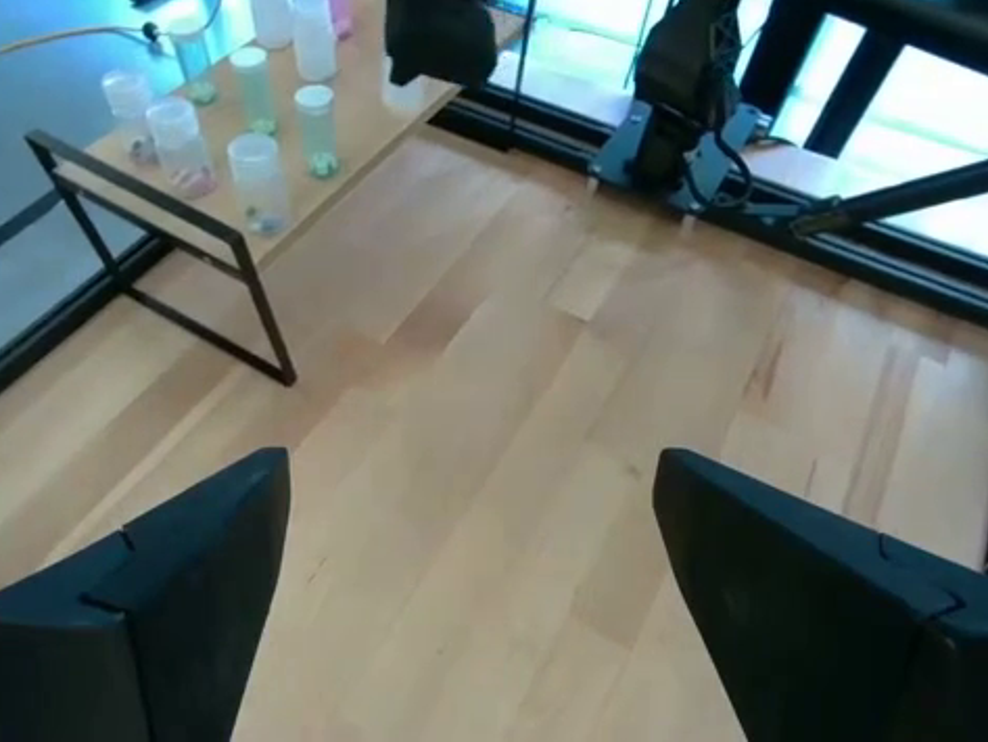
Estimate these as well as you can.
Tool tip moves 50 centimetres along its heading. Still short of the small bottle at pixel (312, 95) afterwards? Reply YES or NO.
NO
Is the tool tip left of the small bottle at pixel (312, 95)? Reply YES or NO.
NO
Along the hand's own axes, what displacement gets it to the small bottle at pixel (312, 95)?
left 7.8 centimetres, up 7.6 centimetres, forward 40.0 centimetres
